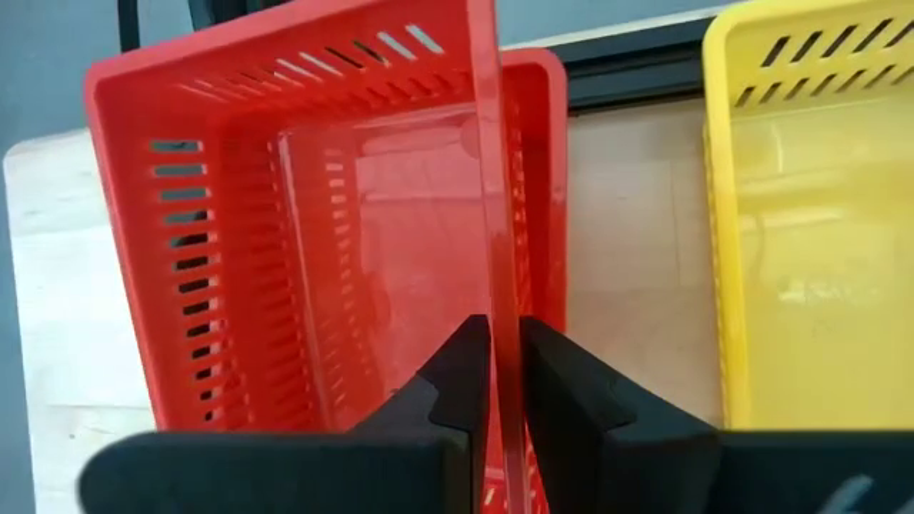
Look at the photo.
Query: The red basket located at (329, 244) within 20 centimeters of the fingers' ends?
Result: yes
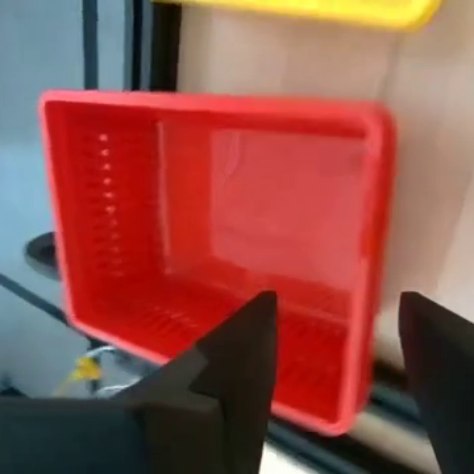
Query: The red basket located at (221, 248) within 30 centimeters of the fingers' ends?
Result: yes
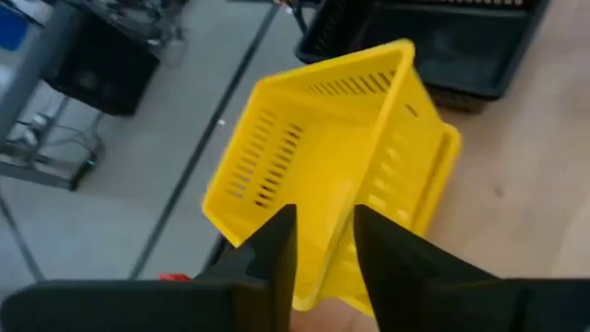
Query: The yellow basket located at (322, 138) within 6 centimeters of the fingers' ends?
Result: no
